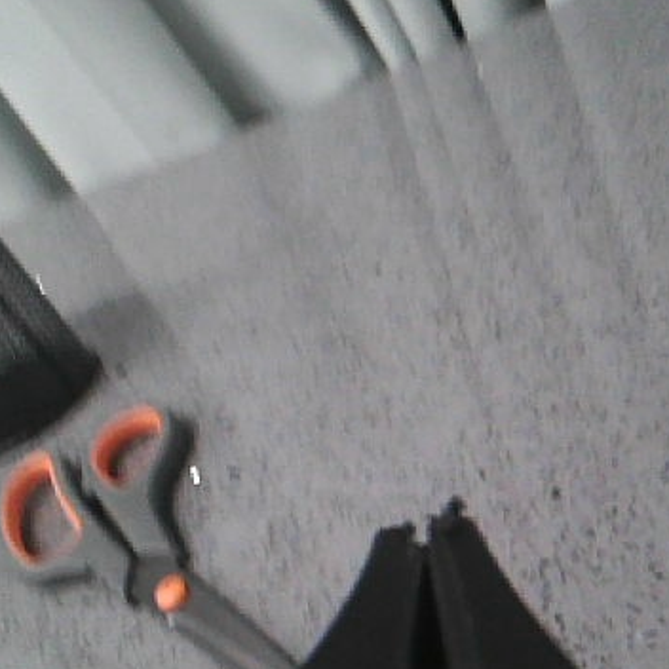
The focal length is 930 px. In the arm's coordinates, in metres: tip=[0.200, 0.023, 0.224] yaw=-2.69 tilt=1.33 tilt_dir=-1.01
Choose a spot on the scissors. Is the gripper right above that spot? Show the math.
Scissors: at (116, 540)
Where the gripper would land: below the picture
Gap right in the picture: about -0.161 m
Gap up in the picture: about 0.149 m
Picture right, in the arm's axes = (cos(yaw), sin(yaw)) = (cos(-2.69), sin(-2.69)) = (-0.900, -0.436)
Picture up, in the arm's axes = (-sin(yaw), cos(yaw)) = (0.436, -0.900)
Move = gap right * picture right + gap up * picture up = -0.161 * (-0.900, -0.436) + 0.149 * (0.436, -0.900) = (0.210, -0.064) m
New position = tip + move = (0.200, 0.023) + (0.210, -0.064) = (0.410, -0.041) m
Length of the move = sqrt(0.210^2 + (-0.064)^2) = 0.220 m
Lined up (within 0.02 m)? 0.220 >= 0.02, so no
